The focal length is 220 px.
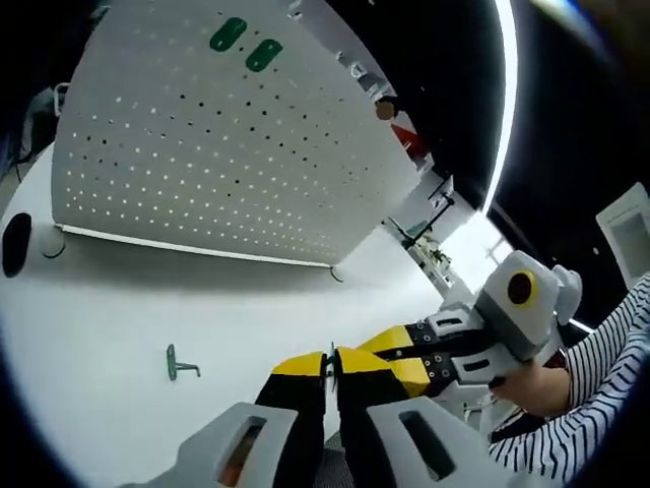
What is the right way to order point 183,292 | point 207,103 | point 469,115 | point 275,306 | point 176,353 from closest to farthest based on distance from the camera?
point 207,103, point 176,353, point 183,292, point 275,306, point 469,115

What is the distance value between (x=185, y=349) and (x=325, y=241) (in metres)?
0.393

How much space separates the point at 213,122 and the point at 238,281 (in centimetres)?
26.7

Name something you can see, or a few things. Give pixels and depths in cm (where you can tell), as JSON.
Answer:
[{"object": "black mouse", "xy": [16, 244]}, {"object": "white table", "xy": [121, 305]}, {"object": "loose green hook", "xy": [177, 367], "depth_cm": 18.2}, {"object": "white pegboard", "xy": [223, 153], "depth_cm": 23.5}]

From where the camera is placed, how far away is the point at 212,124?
0.646 ft

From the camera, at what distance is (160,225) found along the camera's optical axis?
25.3 cm

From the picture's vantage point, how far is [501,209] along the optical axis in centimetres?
347.8

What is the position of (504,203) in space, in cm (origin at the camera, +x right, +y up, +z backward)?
(371.6, 97.2, -327.8)

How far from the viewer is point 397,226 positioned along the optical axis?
2.155 meters

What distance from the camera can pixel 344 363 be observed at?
0.088m

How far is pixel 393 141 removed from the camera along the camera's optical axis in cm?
36.7

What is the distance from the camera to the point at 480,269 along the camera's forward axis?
4.036 metres

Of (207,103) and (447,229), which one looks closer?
(207,103)

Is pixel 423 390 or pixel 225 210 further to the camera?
pixel 225 210

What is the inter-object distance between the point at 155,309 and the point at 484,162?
435.9 centimetres

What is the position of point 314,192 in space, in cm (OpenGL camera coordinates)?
(-2.2, 10.4, -38.0)

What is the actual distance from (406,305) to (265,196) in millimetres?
803

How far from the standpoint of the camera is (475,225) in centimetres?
426.9
